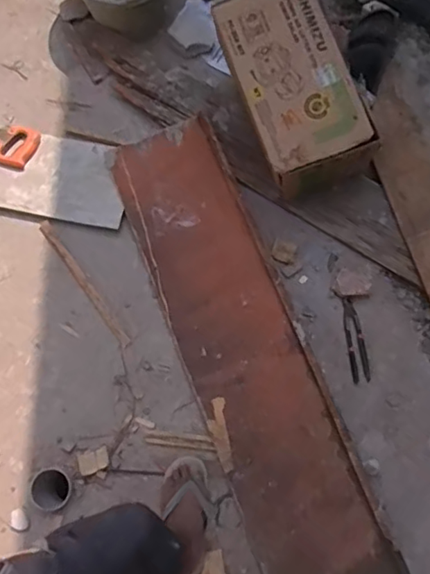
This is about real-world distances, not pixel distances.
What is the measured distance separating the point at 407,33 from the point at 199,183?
28.80 inches

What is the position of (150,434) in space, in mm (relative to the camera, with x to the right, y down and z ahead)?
(-160, 372, 1384)

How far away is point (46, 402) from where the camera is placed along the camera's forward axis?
141.2 centimetres

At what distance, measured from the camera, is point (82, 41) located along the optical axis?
1660mm

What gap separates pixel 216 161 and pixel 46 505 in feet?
3.191

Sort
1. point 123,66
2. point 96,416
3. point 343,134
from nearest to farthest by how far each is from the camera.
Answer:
1. point 343,134
2. point 96,416
3. point 123,66

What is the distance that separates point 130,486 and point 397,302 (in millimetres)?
839

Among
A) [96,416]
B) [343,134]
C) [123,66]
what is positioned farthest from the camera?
[123,66]

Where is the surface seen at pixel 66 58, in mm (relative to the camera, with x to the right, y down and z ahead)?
(-433, -665, 1650)

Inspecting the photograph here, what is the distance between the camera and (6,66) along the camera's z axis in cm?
163.4

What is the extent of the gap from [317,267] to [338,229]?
126 mm

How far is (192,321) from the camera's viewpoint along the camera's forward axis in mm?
1436

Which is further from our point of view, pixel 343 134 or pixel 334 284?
pixel 334 284

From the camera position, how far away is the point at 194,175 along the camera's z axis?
1.505 m

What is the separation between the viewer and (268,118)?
1253mm

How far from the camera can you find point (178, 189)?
1507mm

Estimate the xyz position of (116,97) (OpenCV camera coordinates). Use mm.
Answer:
(-285, -547, 1630)

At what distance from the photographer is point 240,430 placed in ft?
4.451

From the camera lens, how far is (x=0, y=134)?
62.07 inches

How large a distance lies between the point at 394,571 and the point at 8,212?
1335 millimetres

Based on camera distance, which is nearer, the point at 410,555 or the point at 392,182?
the point at 410,555

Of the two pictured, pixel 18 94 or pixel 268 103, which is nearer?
pixel 268 103

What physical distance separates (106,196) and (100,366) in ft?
1.509
